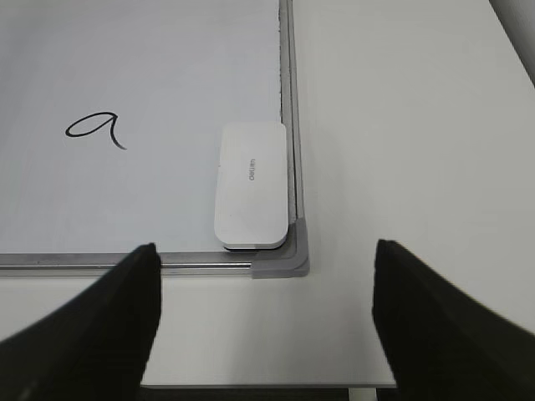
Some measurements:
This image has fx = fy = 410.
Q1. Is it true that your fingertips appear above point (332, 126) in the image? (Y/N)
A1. N.

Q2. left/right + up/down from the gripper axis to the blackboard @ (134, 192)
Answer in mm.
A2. Move the gripper 119 millimeters to the left and 93 millimeters down.

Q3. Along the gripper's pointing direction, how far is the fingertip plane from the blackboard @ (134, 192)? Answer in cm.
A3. Around 25 centimeters forward.

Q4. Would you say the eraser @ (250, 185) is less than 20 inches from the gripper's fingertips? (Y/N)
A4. Y

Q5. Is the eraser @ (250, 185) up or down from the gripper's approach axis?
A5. For pointing at the eraser @ (250, 185), the required vertical shift in the tool frame is down.

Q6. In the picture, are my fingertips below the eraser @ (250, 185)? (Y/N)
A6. Y.

